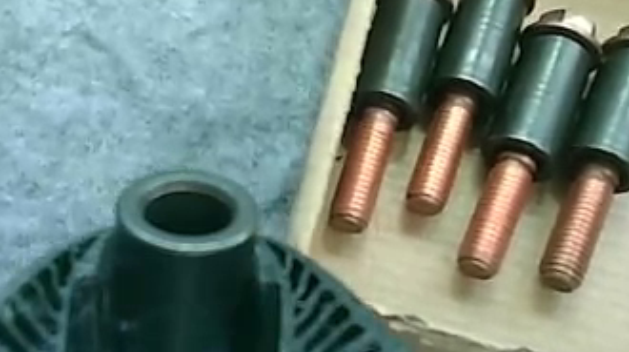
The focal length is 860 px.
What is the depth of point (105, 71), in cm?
22.6
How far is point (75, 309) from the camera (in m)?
0.106
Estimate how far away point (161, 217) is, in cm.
11.8
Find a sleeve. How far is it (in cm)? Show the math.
Position in the image: (174, 328)
Edges: (106, 318), (263, 301)
Size in pixels = sqrt((263 - 106)^2 + (318 - 301)^2) = 158 px
Real size ≈ 2.1 cm
Depth = focal length * real size / size in pixels = 860 * 2.1 / 158 = 11.4 cm
